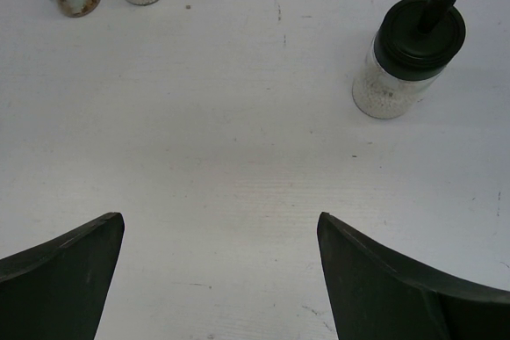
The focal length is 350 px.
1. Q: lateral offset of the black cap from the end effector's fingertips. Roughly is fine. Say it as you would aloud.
right: fifteen centimetres
